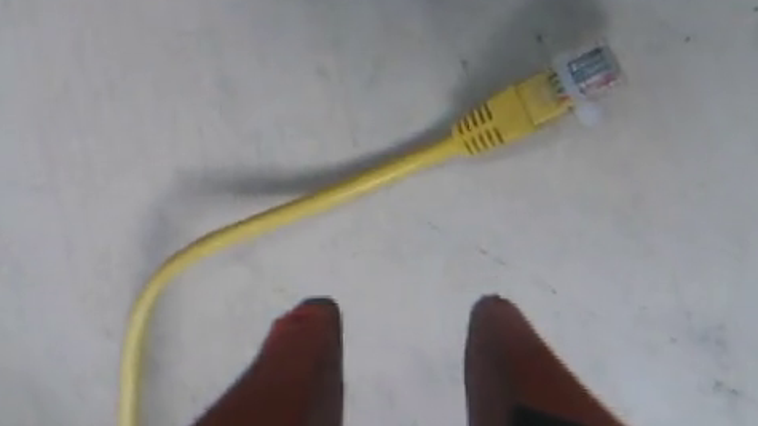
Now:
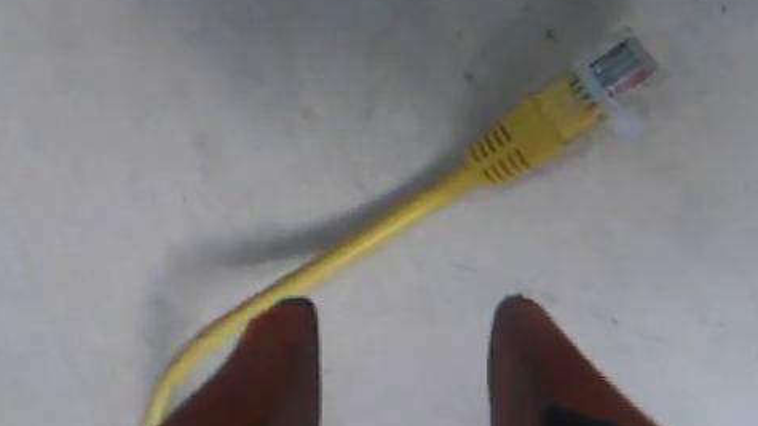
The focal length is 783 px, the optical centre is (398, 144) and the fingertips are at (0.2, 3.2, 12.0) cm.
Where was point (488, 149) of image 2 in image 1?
[472, 124]
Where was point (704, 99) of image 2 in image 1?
[657, 110]
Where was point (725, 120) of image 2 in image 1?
[671, 130]
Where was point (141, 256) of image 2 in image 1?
[150, 172]
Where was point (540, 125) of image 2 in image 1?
[518, 109]
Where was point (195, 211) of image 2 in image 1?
[207, 141]
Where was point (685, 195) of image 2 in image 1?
[629, 189]
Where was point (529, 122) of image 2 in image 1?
[509, 105]
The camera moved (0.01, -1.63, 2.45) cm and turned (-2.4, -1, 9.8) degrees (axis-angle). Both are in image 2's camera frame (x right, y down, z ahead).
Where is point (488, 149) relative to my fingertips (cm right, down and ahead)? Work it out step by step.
Match in image 1: (472, 124)
Lens distortion: small
With the camera's turn undone = (472, 124) rotated by (2.4, 1, -9.8) degrees = (479, 78)
Disparity in y = 78 − 149 = -71 px
Pixels from centre = 78 − 144 = -66 px
Depth = (focal length × move down − pixels from centre × move ahead) / disparity = (783 × (-1.63) − (-66) × 2.45) / (-71) = (-1276.29 − (-161.7)) / (-71) = -1114.59 / (-71) = 15.7 cm
Right of the camera = (x − centre x) × depth / focal length = (488 − 398) × 15.7 / 783 = 1.8 cm
Down from the camera = (y − centre y) × depth / focal length = (149 − 144) × 15.7 / 783 = 0.1 cm
Offset = (right, down, depth) − fingertips = (1.8, 0.1, 15.7) − (0.2, 3.2, 12.0) = (1.6, -3.1, 3.7) cm
Would closing now pinch that exact spot? no
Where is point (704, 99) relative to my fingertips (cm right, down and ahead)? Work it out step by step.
Match in image 1: (657, 110)
Lens distortion: small
With the camera's turn undone = (657, 110) rotated by (2.4, 1, -9.8) degrees = (661, 32)
Disparity in y = 32 − 99 = -67 px
Pixels from centre = 32 − 144 = -112 px
Depth = (focal length × move down − pixels from centre × move ahead) / disparity = (783 × (-1.63) − (-112) × 2.45) / (-67) = (-1276.29 − (-274.4)) / (-67) = -1001.89 / (-67) = 15.0 cm
Right of the camera = (x − centre x) × depth / focal length = (704 − 398) × 15.0 / 783 = 5.9 cm
Down from the camera = (y − centre y) × depth / focal length = (99 − 144) × 15.0 / 783 = -0.9 cm
Offset = (right, down, depth) − fingertips = (5.9, -0.9, 15.0) − (0.2, 3.2, 12.0) = (5.7, -4.1, 3.0) cm
Would closing now pinch that exact spot? no
